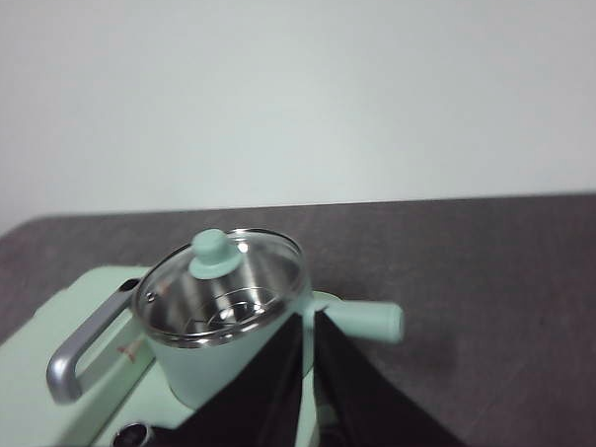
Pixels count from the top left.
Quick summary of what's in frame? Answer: A mint green toy-like pot with a clear lid sits on a matching mint green base on a dark surface, with a pale wall behind and a blurry dark shape at the bottom edge.
Find the distance between the surface at x=443, y=152 and the camera. Measure in millimetres. Use a full sentence. Answer: Along the camera's viewing axis, the surface at x=443, y=152 is 715 mm out.
I want to know how far the surface at x=294, y=115 is from the camera. Measure in millimetres. Use a full sentence. Answer: The picture puts the surface at x=294, y=115 at a depth of 751 mm.
The steamer at pixel x=230, y=355 is less than 200 mm from camera, true? True or false? Answer: False
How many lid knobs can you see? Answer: There is one lid knob.
